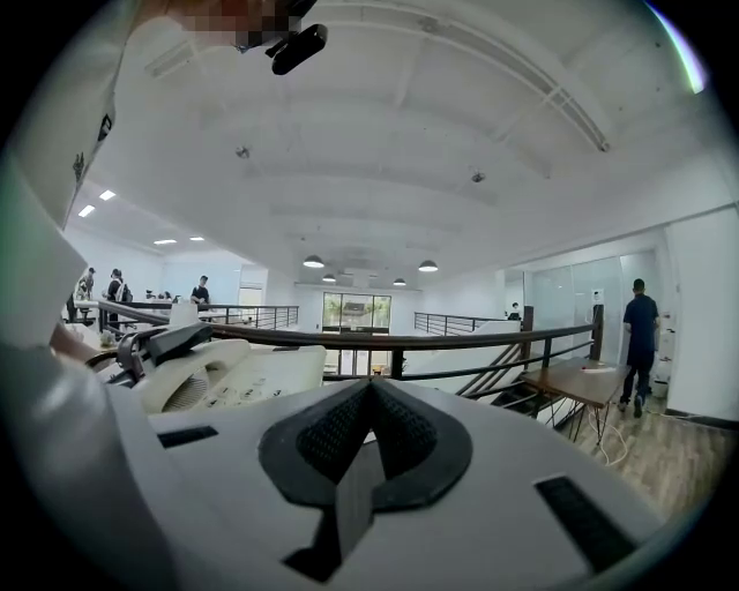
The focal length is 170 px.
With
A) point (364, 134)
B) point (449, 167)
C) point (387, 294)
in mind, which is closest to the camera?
point (364, 134)

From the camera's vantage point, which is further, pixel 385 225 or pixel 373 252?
pixel 373 252

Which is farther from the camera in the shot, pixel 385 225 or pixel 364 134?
pixel 385 225

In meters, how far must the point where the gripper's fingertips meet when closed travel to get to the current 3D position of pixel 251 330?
0.977

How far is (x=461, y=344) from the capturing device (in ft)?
3.083

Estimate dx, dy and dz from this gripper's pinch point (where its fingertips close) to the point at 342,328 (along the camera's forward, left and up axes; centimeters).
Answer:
(756.2, 126.6, -157.4)

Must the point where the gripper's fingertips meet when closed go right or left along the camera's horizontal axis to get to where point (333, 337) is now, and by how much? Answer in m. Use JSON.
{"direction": "left", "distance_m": 0.187}

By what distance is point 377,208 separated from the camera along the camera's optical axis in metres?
4.017

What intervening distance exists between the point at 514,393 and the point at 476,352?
108.4 cm

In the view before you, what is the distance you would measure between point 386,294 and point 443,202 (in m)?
4.807

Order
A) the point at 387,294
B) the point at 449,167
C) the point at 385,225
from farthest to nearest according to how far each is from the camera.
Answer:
the point at 387,294
the point at 385,225
the point at 449,167

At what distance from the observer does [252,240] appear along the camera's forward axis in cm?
403.4

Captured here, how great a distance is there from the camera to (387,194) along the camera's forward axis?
352.2 cm

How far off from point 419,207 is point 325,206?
230.5cm

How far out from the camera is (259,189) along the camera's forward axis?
3183 millimetres

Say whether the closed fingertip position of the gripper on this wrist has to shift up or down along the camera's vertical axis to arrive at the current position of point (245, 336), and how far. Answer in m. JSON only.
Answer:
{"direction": "down", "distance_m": 0.183}

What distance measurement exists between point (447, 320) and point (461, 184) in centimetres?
418.4

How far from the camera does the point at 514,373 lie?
8.171ft

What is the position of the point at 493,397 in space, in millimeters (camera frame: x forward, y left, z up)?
(2240, -2010, -1726)

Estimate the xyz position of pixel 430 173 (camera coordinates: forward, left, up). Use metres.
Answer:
(2.828, -1.123, 2.245)

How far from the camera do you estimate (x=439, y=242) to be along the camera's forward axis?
532.9 cm

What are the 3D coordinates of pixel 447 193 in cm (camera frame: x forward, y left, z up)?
(325.7, -164.1, 211.9)

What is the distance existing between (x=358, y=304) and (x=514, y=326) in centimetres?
600.5

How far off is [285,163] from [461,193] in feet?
11.760

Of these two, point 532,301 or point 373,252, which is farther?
point 373,252

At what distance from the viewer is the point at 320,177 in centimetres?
302.6

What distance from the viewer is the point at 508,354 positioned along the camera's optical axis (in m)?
2.560
